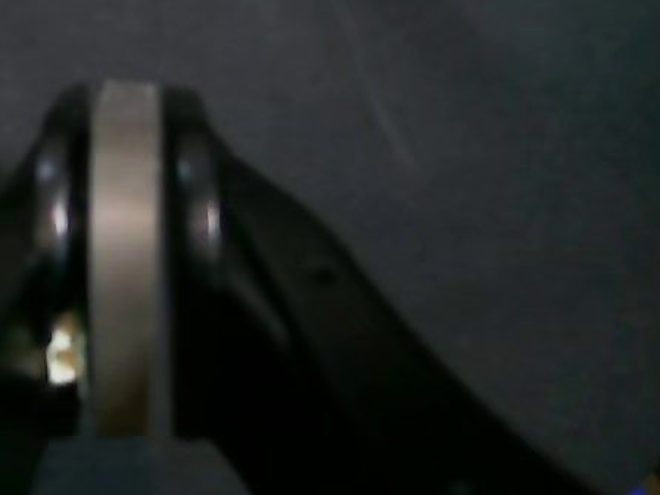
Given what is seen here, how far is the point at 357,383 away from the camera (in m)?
0.070

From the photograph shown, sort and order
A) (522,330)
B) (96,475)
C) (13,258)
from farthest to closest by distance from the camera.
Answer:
(522,330) > (96,475) > (13,258)

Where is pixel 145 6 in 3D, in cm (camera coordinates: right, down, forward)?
(-3.9, -5.2, 16.7)

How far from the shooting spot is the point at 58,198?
0.288 feet

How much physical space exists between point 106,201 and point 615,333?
0.210 metres

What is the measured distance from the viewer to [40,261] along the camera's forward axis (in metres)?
0.081

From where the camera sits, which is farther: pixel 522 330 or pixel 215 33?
pixel 522 330

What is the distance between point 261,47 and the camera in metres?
0.186

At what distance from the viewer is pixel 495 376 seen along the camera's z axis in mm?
238

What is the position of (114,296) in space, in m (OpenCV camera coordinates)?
(-0.025, 0.006, 0.089)

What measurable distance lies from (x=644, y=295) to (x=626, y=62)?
0.233ft

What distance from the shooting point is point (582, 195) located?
255 millimetres

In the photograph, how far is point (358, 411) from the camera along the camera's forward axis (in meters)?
0.067

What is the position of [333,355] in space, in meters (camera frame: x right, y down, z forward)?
(0.000, 0.009, 0.072)

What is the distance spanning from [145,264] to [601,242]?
198mm

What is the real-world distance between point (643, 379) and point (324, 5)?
158 millimetres

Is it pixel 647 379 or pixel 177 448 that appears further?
pixel 647 379

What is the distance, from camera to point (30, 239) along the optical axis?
82 millimetres

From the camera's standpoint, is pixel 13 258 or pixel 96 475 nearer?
pixel 13 258

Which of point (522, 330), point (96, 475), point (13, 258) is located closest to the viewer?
point (13, 258)

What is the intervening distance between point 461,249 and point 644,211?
7.6 cm

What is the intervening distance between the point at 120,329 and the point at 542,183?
0.582 feet

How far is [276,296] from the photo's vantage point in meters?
0.080
